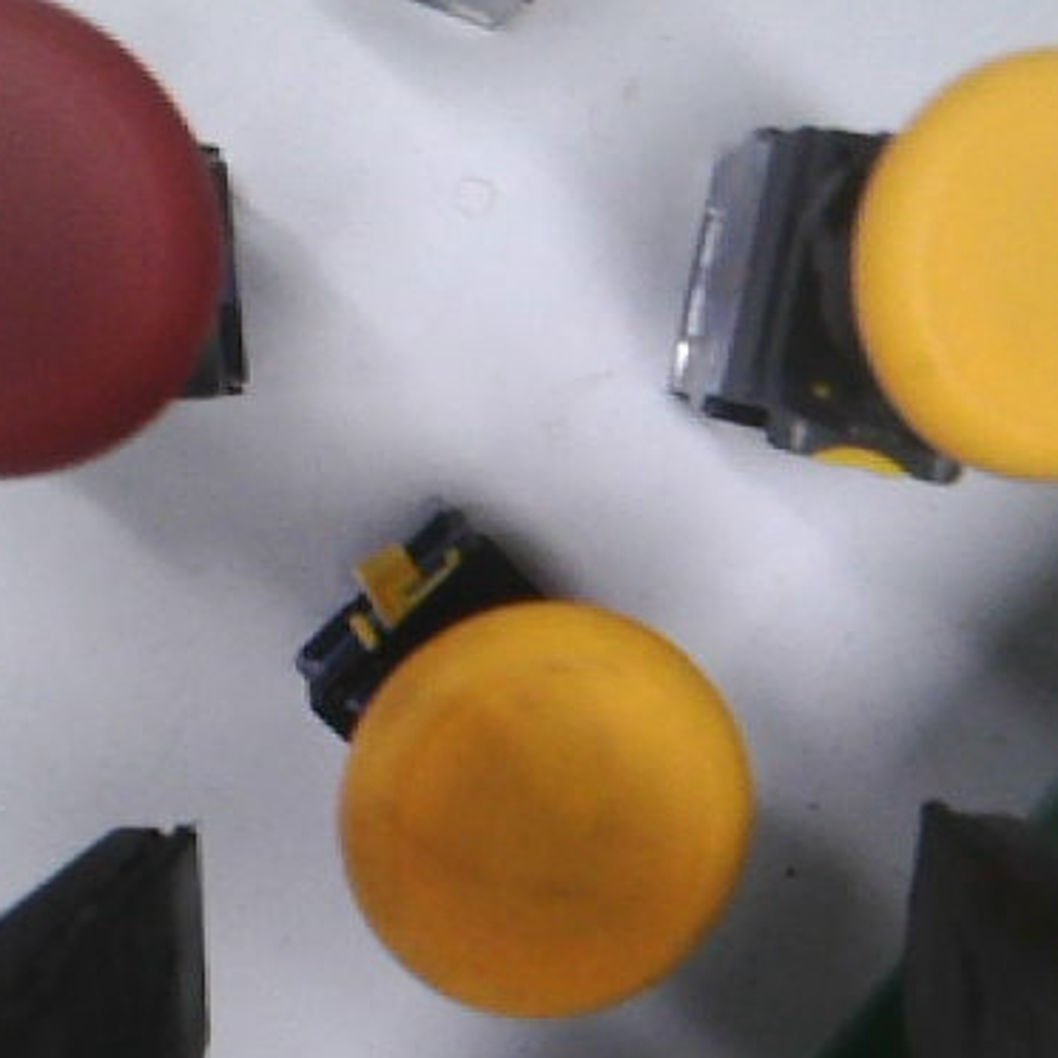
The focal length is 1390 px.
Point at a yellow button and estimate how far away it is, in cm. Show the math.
Location: (1053, 226)
Edge pixels: (1055, 49), (1055, 476)
Span in the image = 476 − 49 = 427 px
Real span ≈ 3.8 cm
Depth = focal length × real span ÷ span in the image = 1390 × 3.8 ÷ 427 = 12.4 cm
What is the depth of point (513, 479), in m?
0.196
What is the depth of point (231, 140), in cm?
18.3
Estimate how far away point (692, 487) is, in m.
0.201
